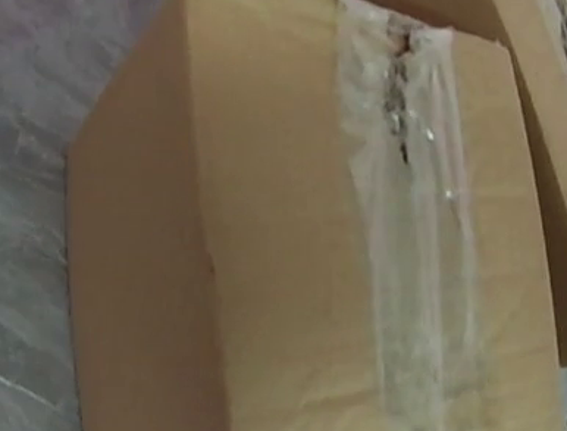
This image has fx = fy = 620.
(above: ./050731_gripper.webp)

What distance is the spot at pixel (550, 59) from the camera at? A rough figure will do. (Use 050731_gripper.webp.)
Close to 257 mm.

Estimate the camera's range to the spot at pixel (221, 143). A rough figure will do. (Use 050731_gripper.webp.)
Depth: 150 mm.

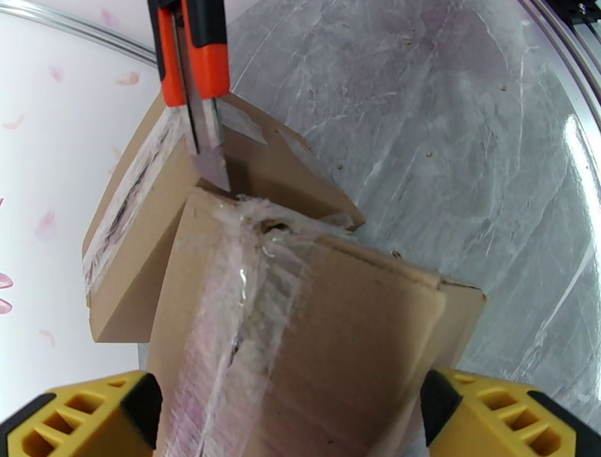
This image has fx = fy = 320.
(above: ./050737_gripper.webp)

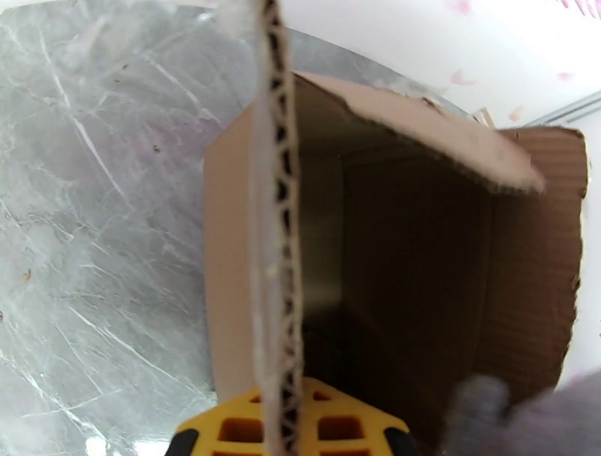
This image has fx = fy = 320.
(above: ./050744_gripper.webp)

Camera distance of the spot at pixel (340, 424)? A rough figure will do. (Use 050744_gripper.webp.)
Close to 68 mm.

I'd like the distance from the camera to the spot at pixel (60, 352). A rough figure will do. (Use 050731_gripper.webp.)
I'd say 270 mm.

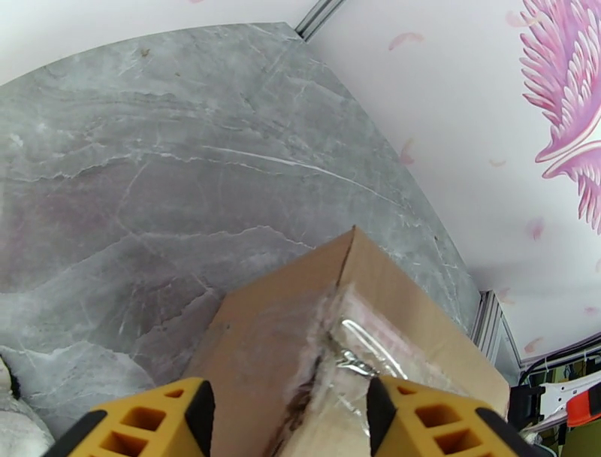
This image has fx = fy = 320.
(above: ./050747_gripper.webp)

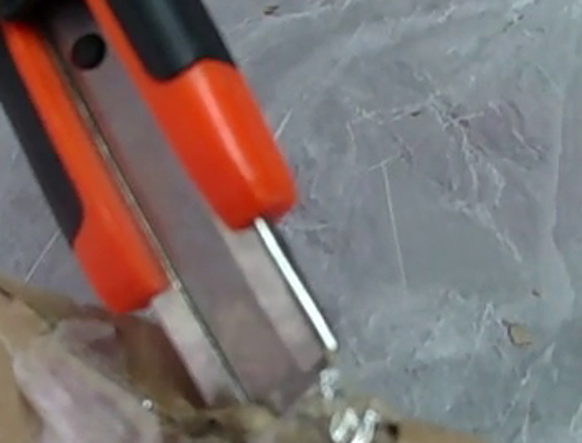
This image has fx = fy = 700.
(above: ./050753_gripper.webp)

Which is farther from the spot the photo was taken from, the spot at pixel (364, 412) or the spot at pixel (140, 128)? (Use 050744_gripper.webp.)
The farther one is the spot at pixel (140, 128).

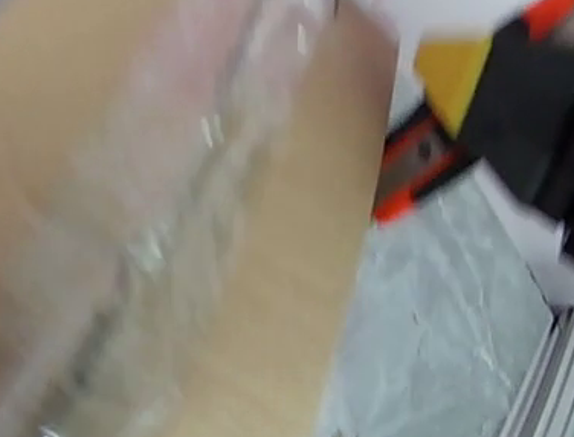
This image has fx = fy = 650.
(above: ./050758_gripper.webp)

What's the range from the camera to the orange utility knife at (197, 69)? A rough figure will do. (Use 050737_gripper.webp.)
Maybe 95 mm.

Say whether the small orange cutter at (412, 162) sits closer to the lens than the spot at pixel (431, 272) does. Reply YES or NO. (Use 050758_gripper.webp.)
YES

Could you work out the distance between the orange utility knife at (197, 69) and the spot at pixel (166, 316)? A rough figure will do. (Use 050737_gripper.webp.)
Close to 117 mm.

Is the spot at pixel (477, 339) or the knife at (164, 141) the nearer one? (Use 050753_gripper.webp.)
The knife at (164, 141) sits closer.

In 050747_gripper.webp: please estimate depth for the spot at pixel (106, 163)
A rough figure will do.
252 mm from the camera.

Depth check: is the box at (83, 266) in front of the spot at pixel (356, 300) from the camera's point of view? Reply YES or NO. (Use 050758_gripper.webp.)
YES

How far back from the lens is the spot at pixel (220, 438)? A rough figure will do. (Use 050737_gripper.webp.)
Estimated at 114 mm.

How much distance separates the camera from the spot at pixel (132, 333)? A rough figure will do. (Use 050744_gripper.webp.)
It's about 252 mm away.

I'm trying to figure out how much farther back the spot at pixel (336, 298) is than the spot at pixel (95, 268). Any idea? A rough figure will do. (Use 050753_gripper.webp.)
Close to 196 mm.

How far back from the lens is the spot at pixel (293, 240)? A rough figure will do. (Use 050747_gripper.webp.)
The camera is 346 mm from the spot at pixel (293, 240).

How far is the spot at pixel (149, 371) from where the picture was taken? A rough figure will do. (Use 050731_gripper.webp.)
The spot at pixel (149, 371) sits about 180 mm away.

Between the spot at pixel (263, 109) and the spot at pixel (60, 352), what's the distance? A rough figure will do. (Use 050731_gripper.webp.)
Estimated: 174 mm.

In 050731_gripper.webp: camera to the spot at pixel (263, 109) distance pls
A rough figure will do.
158 mm.

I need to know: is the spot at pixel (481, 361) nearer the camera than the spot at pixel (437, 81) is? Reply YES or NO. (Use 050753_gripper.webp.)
YES

